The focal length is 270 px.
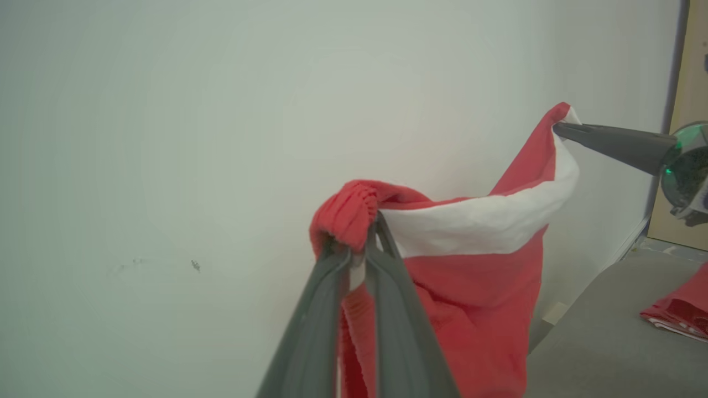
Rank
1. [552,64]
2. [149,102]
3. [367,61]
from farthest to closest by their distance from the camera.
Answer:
[552,64] > [367,61] > [149,102]

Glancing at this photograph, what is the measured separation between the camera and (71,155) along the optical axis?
0.148 metres

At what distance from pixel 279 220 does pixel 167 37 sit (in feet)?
0.468

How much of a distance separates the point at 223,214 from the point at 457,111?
0.269 metres

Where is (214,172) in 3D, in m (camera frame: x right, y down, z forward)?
(-0.100, -0.027, 0.190)

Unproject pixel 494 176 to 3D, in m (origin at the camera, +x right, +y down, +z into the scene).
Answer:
(0.196, -0.049, 0.375)

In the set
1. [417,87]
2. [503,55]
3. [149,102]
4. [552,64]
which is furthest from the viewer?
[552,64]

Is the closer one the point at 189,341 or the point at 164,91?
the point at 164,91

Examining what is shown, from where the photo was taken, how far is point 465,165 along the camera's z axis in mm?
334

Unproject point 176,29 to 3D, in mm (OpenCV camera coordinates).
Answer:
(-112, -115, 163)

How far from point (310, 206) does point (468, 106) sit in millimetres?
226

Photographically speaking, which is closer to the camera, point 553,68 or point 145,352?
point 145,352

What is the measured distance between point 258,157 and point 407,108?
15.6 cm

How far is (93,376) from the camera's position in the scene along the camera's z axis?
6.76 inches

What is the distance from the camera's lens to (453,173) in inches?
12.84

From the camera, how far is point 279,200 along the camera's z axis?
0.717 feet

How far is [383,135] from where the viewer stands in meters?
0.261

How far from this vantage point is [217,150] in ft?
0.619

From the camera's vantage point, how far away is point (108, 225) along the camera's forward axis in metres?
0.164

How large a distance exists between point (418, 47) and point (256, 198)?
0.699 feet

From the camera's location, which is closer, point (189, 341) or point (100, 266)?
point (100, 266)

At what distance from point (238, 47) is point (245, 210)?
116 millimetres

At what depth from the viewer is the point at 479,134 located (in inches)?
13.28
